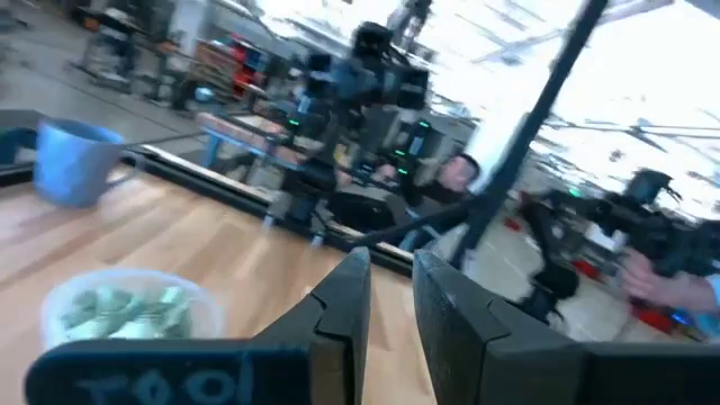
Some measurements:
**Question:** Give the range difference of the point at (82, 96) relative to the point at (225, 125). Tell me briefly.
**Answer:** Just about 2.32 m.

**Question:** The point at (575, 177) — depth? Tell me briefly.
**Answer:** Approximately 4.30 m.

**Question:** Is the point at (123, 17) less than 2.5 m out from the lens? (Y/N)
**Answer:** N

